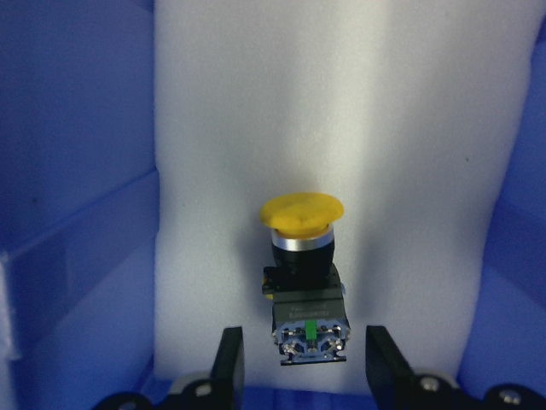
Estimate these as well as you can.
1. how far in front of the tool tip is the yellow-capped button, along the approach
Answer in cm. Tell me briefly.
I'd say 2.1 centimeters.
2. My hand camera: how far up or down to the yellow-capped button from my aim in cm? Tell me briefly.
Go 5.1 centimeters up.
